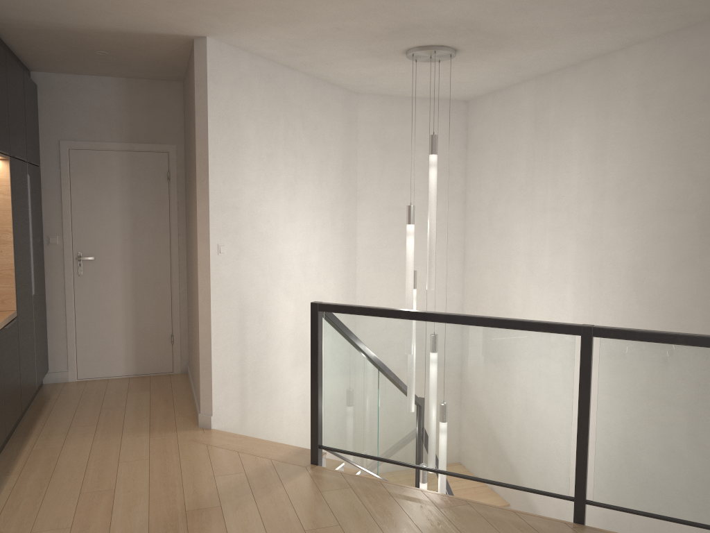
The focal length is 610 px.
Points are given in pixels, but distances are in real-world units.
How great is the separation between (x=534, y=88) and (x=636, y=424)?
3347mm

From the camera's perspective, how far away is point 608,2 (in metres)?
3.38

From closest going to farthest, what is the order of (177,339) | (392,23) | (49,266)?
(392,23) < (49,266) < (177,339)

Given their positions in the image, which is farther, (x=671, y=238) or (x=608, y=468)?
(x=671, y=238)

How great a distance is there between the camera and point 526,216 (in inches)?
217

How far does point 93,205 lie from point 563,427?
170 inches

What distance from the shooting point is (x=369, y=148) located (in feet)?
20.4

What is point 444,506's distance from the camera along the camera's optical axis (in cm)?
324

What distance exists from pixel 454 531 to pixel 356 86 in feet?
13.4

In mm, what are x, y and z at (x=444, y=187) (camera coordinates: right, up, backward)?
(942, 832, -6501)

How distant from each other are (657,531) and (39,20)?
17.0 ft

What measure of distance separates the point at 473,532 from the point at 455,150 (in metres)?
4.36

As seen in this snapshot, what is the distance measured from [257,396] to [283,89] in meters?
2.45

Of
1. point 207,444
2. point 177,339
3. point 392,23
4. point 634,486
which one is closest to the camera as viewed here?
point 634,486

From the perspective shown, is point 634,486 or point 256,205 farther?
point 256,205

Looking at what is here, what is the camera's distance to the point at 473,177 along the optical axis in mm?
6419

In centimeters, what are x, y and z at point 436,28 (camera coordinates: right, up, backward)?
(52, 151, -390)

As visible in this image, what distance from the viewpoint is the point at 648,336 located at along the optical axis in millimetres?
2863

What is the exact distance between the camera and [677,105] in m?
3.92

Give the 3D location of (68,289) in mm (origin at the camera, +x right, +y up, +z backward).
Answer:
(-2537, -206, -5442)

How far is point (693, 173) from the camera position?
150 inches

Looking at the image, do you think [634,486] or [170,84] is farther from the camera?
[170,84]

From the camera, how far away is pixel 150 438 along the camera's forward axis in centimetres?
418
